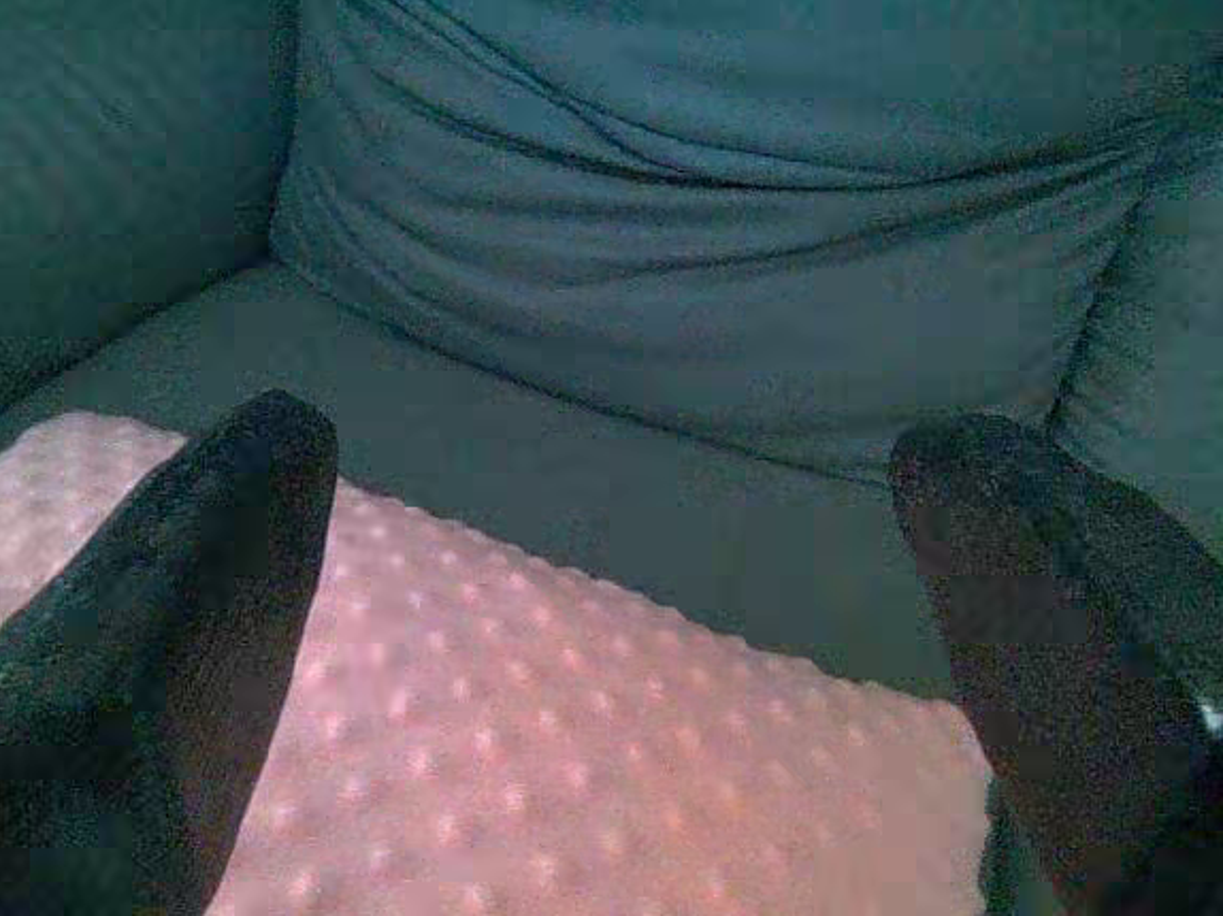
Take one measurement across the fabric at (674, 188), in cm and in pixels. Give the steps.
True size ≈ 50.8 cm
Edge pixels: (282, 188), (1143, 188)
Apparent size = 1143 - 282 = 861 px
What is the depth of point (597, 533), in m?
0.44
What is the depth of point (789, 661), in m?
0.32
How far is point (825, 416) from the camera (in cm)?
47.5
